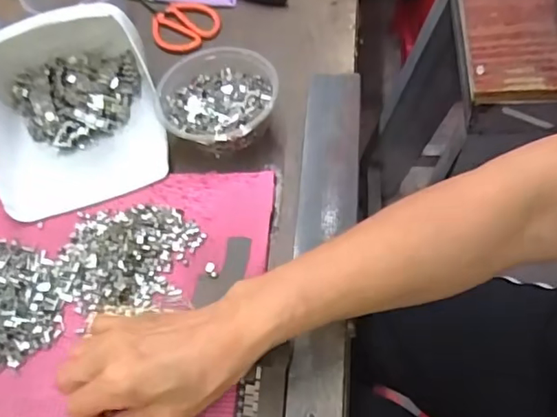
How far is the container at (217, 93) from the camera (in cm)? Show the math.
Endpoints: (157, 96), (278, 96)
Real size ~ 10.8 cm
Size in pixels = 278 - 157 = 121 px
Focal length ~ 550 px
Depth = focal length * real size / size in pixels = 550 * 10.8 / 121 = 49.1 cm
